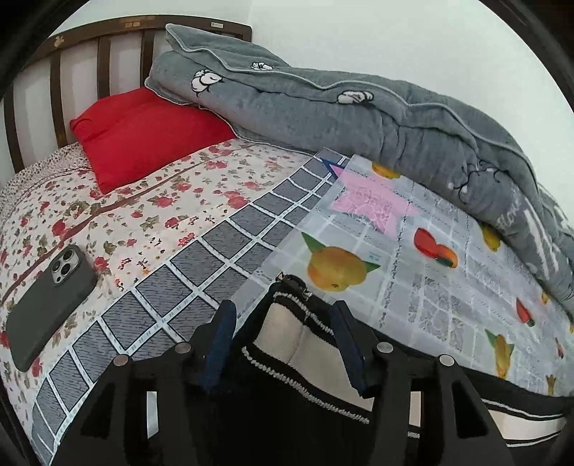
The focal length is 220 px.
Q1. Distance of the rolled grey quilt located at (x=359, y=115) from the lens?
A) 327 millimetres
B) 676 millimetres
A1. A) 327 millimetres

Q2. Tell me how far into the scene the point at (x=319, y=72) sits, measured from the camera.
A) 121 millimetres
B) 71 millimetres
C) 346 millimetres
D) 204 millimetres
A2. C) 346 millimetres

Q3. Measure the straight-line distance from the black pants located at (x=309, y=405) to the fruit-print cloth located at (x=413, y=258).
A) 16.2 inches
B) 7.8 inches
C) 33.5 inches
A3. B) 7.8 inches

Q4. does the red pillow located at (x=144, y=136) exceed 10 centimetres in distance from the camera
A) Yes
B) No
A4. A) Yes

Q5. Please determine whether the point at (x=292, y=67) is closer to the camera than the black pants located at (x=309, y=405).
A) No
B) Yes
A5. A) No

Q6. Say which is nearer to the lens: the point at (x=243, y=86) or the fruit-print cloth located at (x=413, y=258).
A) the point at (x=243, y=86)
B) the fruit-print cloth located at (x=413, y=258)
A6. B) the fruit-print cloth located at (x=413, y=258)

